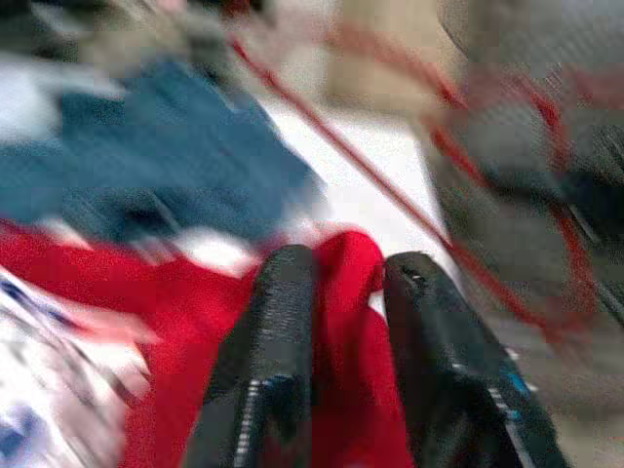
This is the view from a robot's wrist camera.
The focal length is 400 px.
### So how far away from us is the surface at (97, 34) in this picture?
About 90.9cm from the camera.

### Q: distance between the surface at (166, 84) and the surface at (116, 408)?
Close to 33.3cm.

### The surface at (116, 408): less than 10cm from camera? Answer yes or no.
No

